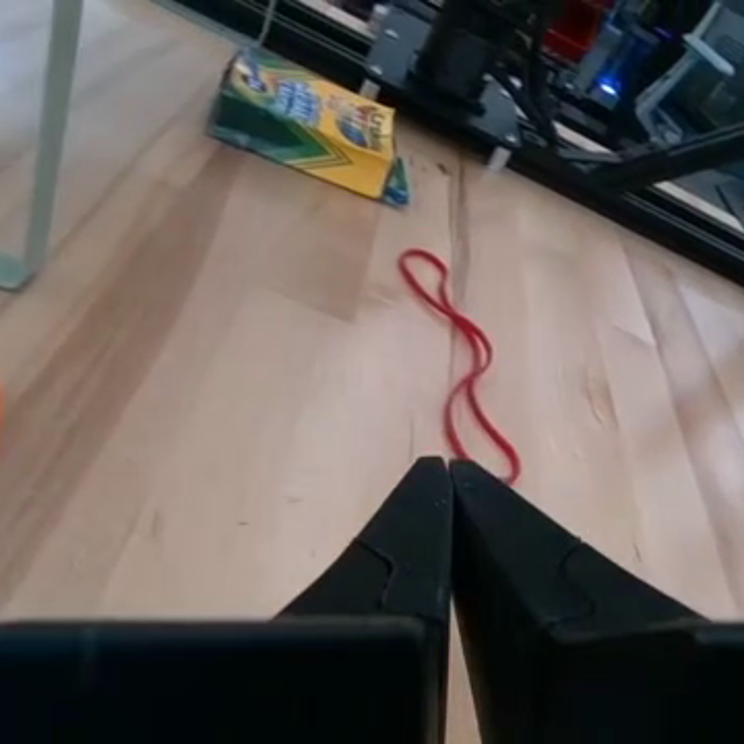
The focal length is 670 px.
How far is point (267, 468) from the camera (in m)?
0.22
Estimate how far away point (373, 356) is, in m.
0.28
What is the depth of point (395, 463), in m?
0.24
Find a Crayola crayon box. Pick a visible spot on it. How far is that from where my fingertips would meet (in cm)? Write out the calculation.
Where the fingertips would meet: at (450, 495), depth ≈ 11.0 cm
Crayola crayon box: at (288, 116), depth ≈ 35.8 cm
Forward = object depth − fingertip depth = 35.8 − 11.0 = 24.8 cm
Right of the fingertips ≈ -6.4 cm
Down from the fingertips ≈ -15.9 cm
Total distance = √(forward² + right² + down²) = √(24.8² + (-6.4)² + (-15.9)²) = 30.1 cm
